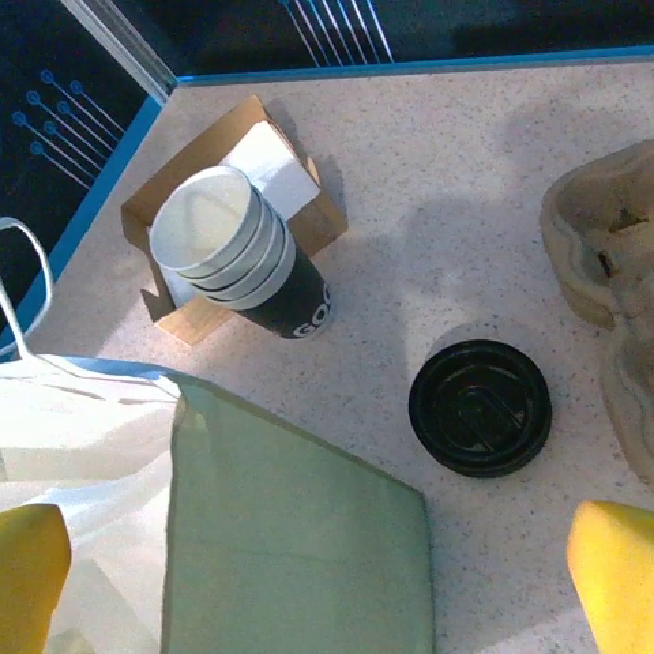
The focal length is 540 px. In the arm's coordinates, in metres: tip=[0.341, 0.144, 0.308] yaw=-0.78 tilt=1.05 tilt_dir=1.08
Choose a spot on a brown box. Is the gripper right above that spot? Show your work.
Brown box: pixel (320, 221)
Going straight down, the gripper lands at: (539, 605)
Error right in the image ≈ -0.123 m
Error up in the image ≈ 0.329 m
Image right, in the arm's axes = (cos(yaw), sin(yaw)) = (cos(-0.78), sin(-0.78)) = (0.711, -0.703)
Image up, in the arm's axes = (-sin(yaw), cos(yaw)) = (0.703, 0.711)
Move = error right × image right + error up × image up = -0.123 × (0.711, -0.703) + 0.329 × (0.703, 0.711) = (0.144, 0.320) m
New position = tip + move = (0.341, 0.144) + (0.144, 0.320) = (0.485, 0.464) m
Length of the move = √(0.144² + 0.320²) = 0.351 m
Lined up (within 0.02 m)? 0.351 ≥ 0.02, so no
